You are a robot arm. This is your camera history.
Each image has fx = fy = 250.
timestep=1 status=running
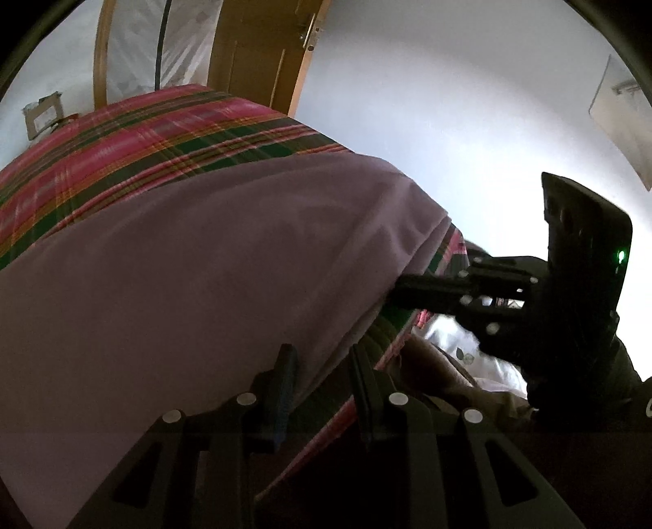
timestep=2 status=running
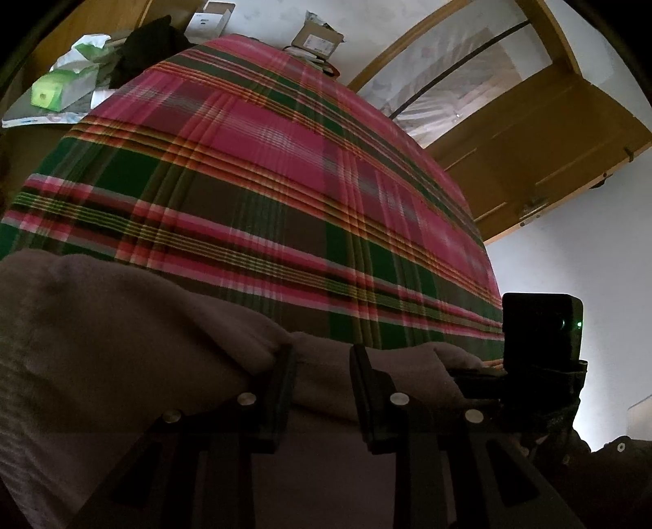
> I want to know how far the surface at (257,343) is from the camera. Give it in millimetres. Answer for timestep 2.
Approx. 117 millimetres.
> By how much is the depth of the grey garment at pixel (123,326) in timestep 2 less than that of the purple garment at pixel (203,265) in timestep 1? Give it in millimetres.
51 millimetres.
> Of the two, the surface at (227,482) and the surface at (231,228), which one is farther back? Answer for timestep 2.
The surface at (231,228).
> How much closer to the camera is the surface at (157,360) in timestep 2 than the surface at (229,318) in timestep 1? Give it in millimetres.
30 millimetres.
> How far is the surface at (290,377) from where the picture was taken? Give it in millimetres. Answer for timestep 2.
Approx. 101 millimetres.
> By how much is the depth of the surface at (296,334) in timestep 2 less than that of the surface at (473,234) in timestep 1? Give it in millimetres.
824 millimetres.
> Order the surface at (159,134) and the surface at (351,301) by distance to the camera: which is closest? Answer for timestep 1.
The surface at (351,301).
